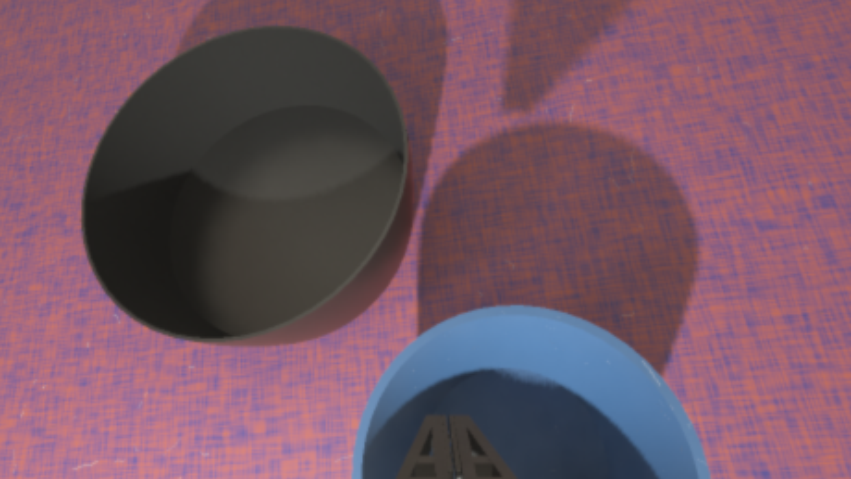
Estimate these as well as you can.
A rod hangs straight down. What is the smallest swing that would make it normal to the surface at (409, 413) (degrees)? 78
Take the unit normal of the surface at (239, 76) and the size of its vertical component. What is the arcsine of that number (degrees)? 6
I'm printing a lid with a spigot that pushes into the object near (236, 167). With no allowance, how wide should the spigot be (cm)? 18.8
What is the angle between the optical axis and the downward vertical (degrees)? 21
